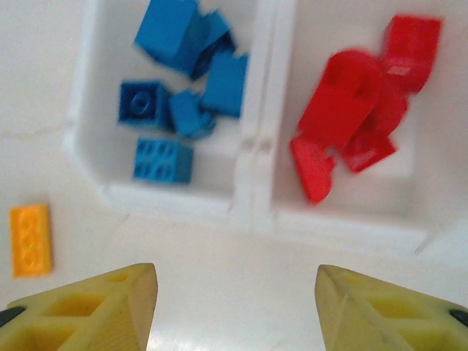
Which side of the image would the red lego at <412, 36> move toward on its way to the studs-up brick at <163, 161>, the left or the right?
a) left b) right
a)
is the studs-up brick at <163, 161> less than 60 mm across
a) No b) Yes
b)
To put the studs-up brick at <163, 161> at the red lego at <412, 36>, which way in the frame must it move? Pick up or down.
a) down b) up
b)
